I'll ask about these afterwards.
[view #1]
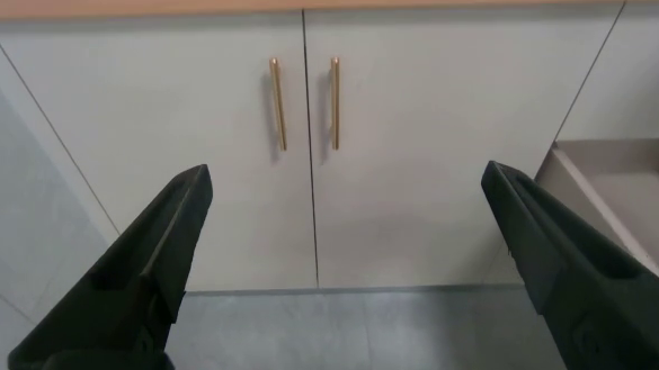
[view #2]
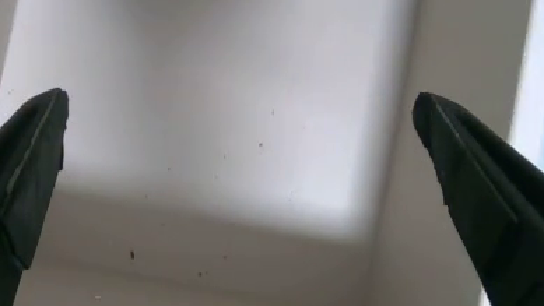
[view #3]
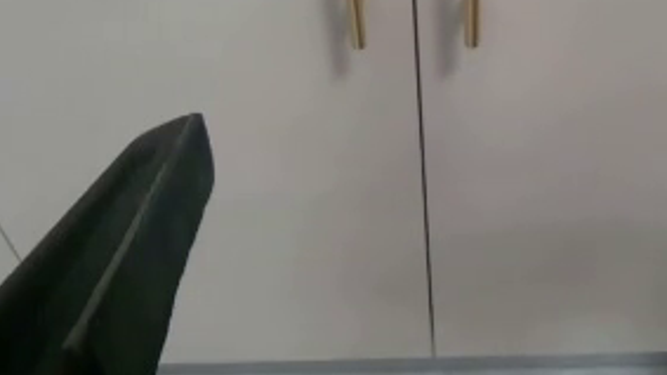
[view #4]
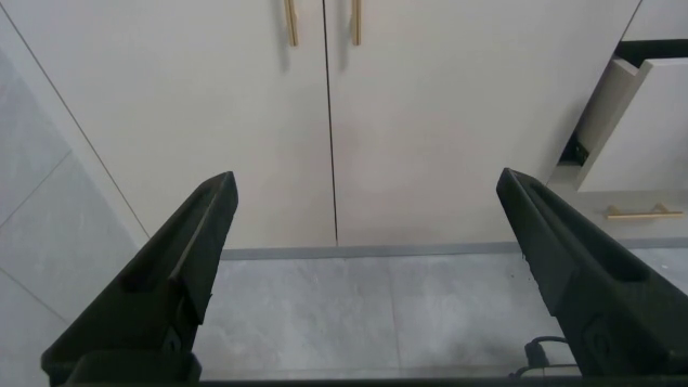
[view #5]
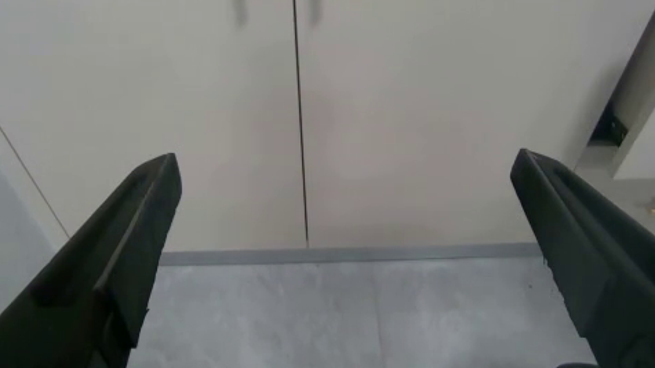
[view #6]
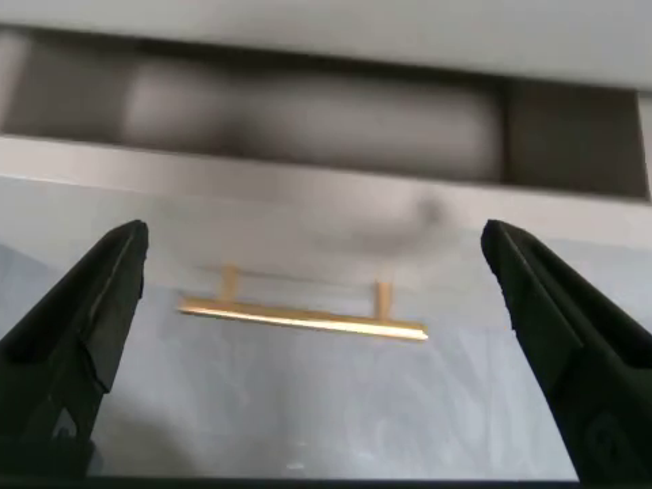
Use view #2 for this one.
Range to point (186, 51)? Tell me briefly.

It's roughly 0.351 m from the lens.

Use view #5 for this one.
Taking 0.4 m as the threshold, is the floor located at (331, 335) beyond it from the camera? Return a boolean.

true

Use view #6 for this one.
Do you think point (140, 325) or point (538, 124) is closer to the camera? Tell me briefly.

It's point (538, 124).

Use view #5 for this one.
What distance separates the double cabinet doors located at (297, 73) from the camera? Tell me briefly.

Depth: 0.521 m.

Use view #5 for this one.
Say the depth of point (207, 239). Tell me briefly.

About 0.716 m.

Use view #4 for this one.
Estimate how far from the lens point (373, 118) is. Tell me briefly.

Approximately 0.536 m.

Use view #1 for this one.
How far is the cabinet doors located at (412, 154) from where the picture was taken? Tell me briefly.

0.600 m.

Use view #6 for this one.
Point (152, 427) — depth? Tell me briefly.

Around 0.620 m.

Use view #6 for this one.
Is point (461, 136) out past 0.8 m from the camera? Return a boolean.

false

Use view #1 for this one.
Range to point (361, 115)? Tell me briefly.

I'd say 0.545 m.

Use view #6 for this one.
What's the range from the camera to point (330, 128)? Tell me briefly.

The camera is 0.360 m from point (330, 128).

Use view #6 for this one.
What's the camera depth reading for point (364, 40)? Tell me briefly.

It's about 0.173 m away.

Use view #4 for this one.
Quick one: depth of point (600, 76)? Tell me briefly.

It's roughly 0.505 m from the lens.

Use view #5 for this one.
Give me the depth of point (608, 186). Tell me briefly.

I'd say 0.691 m.

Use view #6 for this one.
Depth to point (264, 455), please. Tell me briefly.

It's about 0.623 m away.

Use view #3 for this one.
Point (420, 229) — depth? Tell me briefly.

I'd say 0.690 m.

